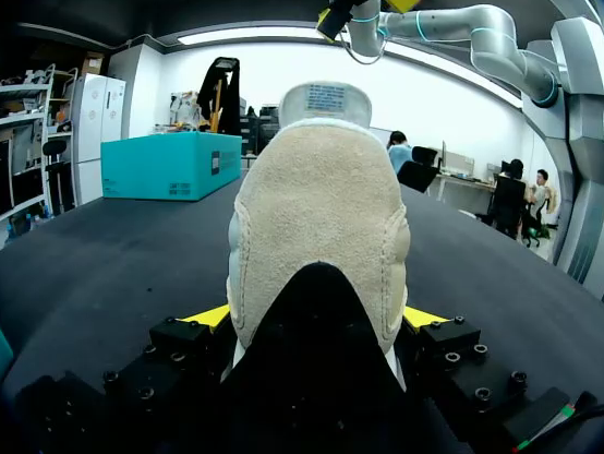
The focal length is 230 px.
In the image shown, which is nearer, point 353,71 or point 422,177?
point 422,177

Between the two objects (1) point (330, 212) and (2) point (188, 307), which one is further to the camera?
(2) point (188, 307)

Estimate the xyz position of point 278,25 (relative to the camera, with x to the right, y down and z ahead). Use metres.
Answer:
(-0.353, -2.549, 2.095)

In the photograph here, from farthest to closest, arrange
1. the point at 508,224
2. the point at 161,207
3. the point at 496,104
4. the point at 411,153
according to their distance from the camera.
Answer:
the point at 496,104 > the point at 508,224 > the point at 411,153 > the point at 161,207

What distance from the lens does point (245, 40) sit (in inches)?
97.62

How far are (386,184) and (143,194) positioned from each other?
516 millimetres

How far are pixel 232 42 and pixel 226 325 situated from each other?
12.443 ft

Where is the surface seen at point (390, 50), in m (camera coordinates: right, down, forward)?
(1.200, -2.457, 2.342)

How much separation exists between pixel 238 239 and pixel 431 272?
0.22 m

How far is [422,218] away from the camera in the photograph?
1.400 feet

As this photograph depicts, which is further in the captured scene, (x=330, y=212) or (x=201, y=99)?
(x=201, y=99)

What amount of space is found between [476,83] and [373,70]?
1831 millimetres

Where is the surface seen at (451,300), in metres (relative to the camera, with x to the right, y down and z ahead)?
(0.136, 0.069, 0.172)

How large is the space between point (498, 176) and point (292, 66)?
3.17 m

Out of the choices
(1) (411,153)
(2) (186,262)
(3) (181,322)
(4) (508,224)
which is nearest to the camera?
(3) (181,322)

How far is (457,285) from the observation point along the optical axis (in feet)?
0.64

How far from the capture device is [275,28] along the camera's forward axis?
215.8 cm

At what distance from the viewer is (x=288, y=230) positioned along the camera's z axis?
0.254 feet

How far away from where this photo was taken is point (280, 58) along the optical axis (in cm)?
260.7

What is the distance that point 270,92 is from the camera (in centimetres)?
277.2

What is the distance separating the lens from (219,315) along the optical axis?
94 mm

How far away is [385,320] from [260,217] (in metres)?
0.06

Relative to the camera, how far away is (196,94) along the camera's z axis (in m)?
2.74
